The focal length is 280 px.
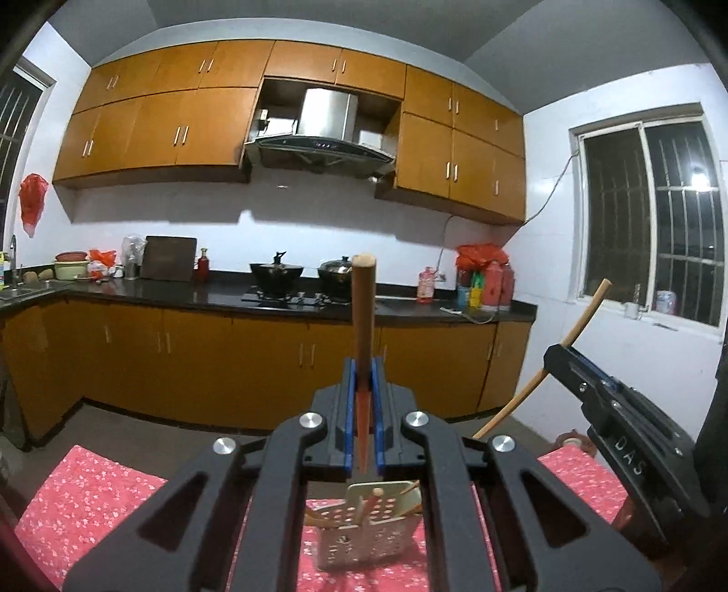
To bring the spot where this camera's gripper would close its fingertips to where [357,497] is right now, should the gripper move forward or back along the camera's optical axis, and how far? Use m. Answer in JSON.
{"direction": "forward", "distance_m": 0.159}

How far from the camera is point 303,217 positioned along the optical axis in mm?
1800

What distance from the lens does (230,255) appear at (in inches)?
66.90

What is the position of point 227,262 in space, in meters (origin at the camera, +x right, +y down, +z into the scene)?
(-0.900, -0.232, 1.702)

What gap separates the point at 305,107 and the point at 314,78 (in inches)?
8.33

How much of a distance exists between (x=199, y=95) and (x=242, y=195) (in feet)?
2.519

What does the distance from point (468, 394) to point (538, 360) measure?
1.894 ft

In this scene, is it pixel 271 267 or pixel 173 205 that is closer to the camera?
pixel 271 267

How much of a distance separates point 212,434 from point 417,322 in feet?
4.370

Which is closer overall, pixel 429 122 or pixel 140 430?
pixel 140 430

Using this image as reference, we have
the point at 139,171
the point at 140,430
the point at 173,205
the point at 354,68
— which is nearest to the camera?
the point at 140,430

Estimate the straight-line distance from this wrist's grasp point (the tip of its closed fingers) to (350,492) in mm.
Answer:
261

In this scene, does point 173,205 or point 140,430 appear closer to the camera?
point 140,430

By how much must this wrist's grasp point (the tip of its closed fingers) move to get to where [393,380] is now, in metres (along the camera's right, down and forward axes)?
(0.173, 0.429, 1.389)

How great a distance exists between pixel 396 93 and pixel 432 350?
1.640 metres

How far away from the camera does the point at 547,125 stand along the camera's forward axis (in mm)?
1513

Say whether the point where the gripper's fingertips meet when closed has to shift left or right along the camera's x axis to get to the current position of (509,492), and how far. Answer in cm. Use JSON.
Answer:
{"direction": "right", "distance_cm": 3.6}

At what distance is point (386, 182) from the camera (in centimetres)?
171.1

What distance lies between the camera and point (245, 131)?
1273 mm

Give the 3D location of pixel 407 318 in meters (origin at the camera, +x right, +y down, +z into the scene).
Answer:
(0.237, 0.113, 1.477)

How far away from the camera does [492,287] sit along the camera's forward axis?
72.41 inches

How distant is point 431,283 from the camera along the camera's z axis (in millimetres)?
2007

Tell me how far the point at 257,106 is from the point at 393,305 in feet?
4.951

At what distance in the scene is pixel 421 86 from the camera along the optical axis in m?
1.486

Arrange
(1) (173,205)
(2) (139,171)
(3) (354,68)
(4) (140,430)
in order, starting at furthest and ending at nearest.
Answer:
(1) (173,205) > (3) (354,68) > (2) (139,171) > (4) (140,430)

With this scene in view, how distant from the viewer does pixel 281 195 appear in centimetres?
173.8

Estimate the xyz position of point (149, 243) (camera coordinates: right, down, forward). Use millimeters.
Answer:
(-1454, -364, 1474)
